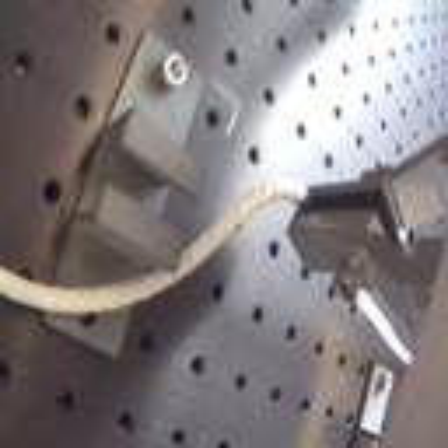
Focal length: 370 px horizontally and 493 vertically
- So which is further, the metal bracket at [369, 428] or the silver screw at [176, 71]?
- The metal bracket.
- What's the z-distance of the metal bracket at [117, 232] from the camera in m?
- 0.092 m.
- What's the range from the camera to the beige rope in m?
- 0.091 m.
